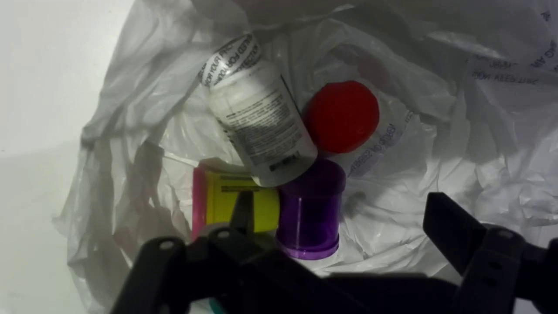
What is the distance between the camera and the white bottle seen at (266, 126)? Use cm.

17cm

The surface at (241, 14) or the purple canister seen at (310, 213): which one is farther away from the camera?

the purple canister seen at (310, 213)

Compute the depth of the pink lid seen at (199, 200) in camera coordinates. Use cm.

19cm

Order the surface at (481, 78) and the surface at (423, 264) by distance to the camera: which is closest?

the surface at (481, 78)

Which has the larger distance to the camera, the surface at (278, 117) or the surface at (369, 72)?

the surface at (369, 72)

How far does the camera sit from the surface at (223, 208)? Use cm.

19cm

